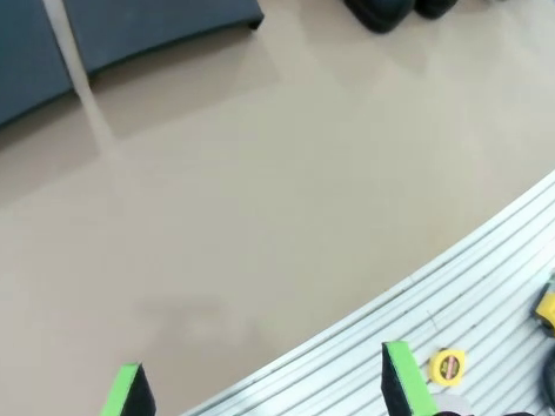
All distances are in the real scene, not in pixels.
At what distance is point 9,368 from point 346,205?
43.5 cm

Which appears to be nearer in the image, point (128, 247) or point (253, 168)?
point (128, 247)

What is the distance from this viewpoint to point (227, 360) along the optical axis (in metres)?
0.439

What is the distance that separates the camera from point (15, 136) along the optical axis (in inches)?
17.52

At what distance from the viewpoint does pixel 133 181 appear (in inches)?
18.22

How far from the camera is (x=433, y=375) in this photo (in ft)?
1.978

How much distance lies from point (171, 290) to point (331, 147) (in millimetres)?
254

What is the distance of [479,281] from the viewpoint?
0.676 metres

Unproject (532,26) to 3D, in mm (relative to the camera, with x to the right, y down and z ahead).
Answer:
(486, -355, 668)

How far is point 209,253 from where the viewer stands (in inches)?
18.18

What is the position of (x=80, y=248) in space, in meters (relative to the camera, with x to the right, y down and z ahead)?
(-0.216, 0.042, 0.434)

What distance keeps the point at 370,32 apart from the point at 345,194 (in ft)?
0.826

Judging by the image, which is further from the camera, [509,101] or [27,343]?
[509,101]

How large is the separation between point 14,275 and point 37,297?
0.124ft

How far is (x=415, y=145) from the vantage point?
1.787 ft

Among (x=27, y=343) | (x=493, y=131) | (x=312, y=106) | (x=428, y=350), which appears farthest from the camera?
(x=428, y=350)

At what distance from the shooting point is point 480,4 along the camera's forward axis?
64.6cm

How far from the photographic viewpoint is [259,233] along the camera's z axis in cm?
47.8

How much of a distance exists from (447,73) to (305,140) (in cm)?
26.1

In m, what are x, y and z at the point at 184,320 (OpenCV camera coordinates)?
(-0.100, 0.120, 0.440)

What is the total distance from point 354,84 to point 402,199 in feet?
0.537

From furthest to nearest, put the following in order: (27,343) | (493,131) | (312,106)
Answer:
(493,131) → (312,106) → (27,343)
